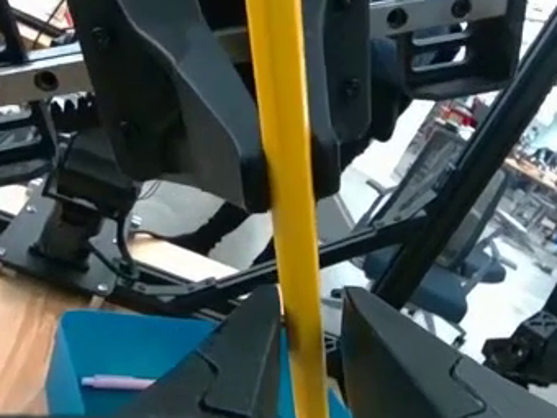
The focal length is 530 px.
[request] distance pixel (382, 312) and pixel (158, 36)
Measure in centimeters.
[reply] roughly 8.3 centimeters
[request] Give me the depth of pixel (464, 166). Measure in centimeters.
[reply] roughly 55.5 centimeters
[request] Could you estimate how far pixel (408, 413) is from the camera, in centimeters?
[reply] roughly 6.9 centimeters
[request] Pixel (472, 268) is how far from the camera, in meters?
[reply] roughly 2.777 meters
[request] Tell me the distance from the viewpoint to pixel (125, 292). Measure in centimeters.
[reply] roughly 58.1 centimeters
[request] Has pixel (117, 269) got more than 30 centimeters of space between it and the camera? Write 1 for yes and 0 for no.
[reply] 1
